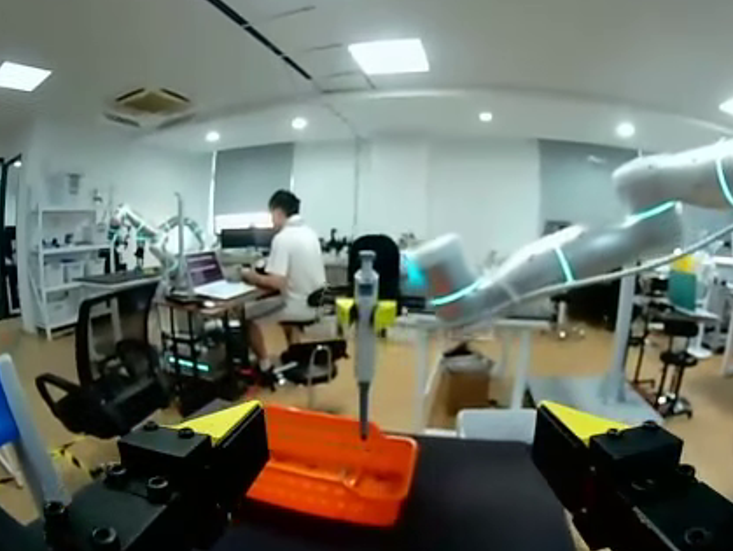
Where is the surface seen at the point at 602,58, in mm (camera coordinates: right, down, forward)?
(1922, -1820, 2234)

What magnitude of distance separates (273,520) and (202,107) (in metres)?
4.57

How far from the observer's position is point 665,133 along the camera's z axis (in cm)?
332.7

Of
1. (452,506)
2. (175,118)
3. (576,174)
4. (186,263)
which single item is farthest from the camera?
(576,174)

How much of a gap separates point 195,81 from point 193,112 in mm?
1040

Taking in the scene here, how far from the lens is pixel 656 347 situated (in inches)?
119.78

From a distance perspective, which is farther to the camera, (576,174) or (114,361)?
(576,174)

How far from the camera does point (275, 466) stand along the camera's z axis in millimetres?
412

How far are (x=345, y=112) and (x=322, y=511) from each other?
4340 millimetres

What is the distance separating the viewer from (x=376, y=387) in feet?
8.74

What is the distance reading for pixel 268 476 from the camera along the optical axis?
42.2 centimetres

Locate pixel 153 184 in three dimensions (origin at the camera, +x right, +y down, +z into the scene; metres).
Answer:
(-3.288, -1.362, 4.895)

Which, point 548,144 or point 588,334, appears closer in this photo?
point 588,334

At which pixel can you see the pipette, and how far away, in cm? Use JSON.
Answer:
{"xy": [364, 343], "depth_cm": 40.3}

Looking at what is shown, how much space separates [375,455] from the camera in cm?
52.8

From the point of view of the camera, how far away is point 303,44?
100.95 inches

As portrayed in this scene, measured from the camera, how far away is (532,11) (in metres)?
1.84

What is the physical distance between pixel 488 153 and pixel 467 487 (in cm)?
510.8
